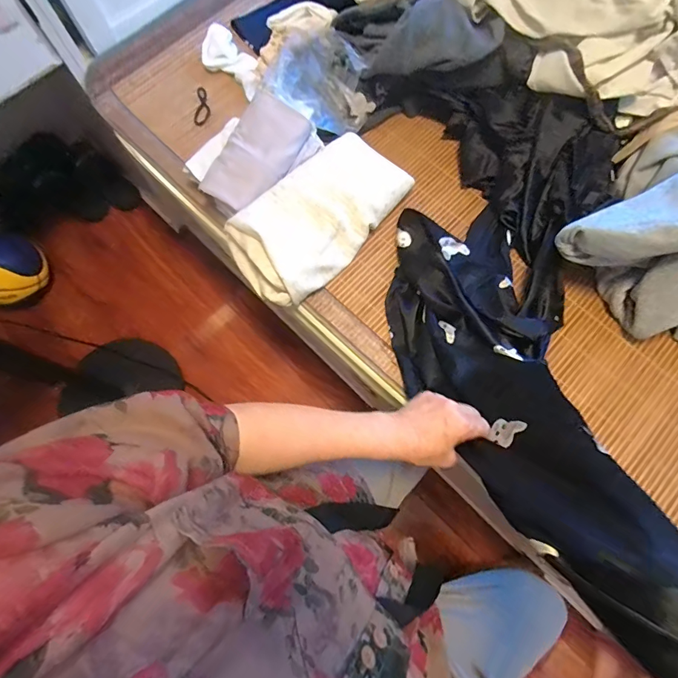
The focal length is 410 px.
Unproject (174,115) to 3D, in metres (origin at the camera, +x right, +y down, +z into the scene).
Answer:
(-0.362, -0.489, 0.898)

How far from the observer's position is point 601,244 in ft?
2.01

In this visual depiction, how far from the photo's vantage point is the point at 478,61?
744mm

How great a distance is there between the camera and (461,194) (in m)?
0.82

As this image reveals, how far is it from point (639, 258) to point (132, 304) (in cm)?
149.7

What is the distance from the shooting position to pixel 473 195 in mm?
810

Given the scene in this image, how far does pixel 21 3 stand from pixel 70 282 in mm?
838

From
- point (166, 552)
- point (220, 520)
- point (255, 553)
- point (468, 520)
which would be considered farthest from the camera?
point (468, 520)

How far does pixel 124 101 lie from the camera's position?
89.4cm

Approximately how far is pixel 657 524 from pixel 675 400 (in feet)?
1.56

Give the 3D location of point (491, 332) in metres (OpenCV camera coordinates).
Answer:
(0.234, -0.010, 0.628)

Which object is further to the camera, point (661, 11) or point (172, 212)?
point (172, 212)

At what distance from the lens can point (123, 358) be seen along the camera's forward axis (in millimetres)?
1217

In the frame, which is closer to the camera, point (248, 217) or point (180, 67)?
point (248, 217)

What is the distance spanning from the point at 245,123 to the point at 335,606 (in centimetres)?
74.8

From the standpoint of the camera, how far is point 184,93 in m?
0.90

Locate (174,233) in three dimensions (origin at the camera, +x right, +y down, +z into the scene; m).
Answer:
(-0.580, -0.371, 1.439)

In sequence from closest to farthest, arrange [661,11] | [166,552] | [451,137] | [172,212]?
[166,552], [661,11], [451,137], [172,212]

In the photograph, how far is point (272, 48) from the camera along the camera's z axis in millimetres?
874

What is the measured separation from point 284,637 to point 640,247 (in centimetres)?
65.3

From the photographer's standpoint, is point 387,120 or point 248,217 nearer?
point 248,217

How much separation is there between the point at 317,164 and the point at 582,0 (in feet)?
1.59

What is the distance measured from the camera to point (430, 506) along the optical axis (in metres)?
1.07
